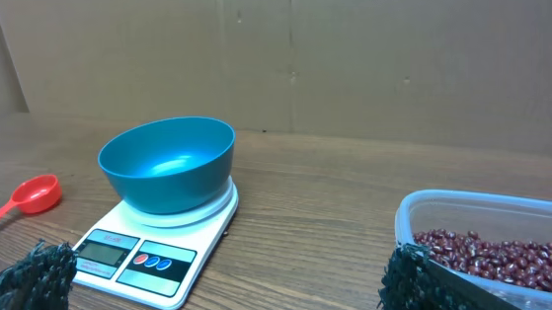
Question: Camera-to-white scale range in inches? Use a full sentence.
Answer: The camera sees the white scale at a depth of 13.7 inches.

Question: How far apart are the white scale near (144,251) and the blue bowl near (164,162) in real space, point to point in inches? Use a full sentence.
Answer: The segment joining the white scale near (144,251) and the blue bowl near (164,162) has a length of 6.0 inches.

Question: check: width of the blue bowl < 9.2 inches?
Answer: Yes.

Question: Looking at this photo, what's the depth of the blue bowl in inches? Use a full sentence.
Answer: In camera coordinates, the blue bowl has a depth of 18.5 inches.

